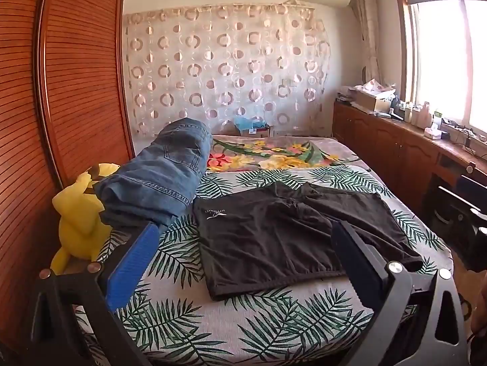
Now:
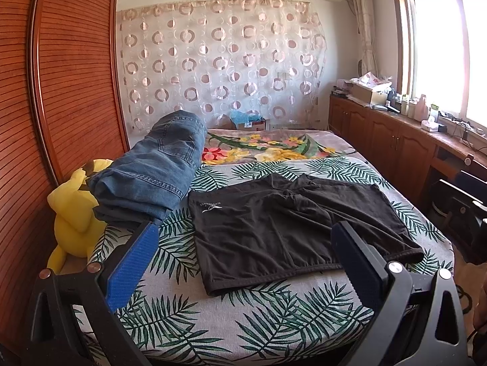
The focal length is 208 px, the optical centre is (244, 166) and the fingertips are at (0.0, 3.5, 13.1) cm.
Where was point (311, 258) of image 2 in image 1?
[312, 266]
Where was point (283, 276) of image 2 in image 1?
[285, 282]
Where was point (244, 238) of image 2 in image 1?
[248, 245]
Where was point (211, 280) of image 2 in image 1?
[215, 285]
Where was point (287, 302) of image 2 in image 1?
[288, 307]
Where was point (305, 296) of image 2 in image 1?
[306, 301]
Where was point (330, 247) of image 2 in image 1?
[332, 254]
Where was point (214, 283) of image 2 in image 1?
[218, 289]
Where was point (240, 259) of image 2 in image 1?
[244, 265]
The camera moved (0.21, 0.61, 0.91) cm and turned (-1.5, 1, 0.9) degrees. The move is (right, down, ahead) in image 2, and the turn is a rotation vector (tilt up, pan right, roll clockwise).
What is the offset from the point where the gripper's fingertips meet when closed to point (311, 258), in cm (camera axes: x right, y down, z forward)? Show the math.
Same point in image 1: (312, 266)
Lens distortion: too large to triangulate
Estimated depth ≈ 27.8 cm
Right of the camera ≈ 10.0 cm
Down from the camera ≈ 13.8 cm
Offset = (right, down, depth) − fingertips = (10.0, 13.8, 27.8) − (0.0, 3.5, 13.1) = (10.0, 10.3, 14.7) cm
Between the fingers? no
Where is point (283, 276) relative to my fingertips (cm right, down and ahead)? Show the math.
Same point in image 1: (285, 282)
Lens distortion: too large to triangulate
Estimated depth ≈ 25.4 cm
Right of the camera ≈ 5.4 cm
Down from the camera ≈ 15.1 cm
Offset = (right, down, depth) − fingertips = (5.4, 15.1, 25.4) − (0.0, 3.5, 13.1) = (5.4, 11.6, 12.3) cm
Between the fingers? no
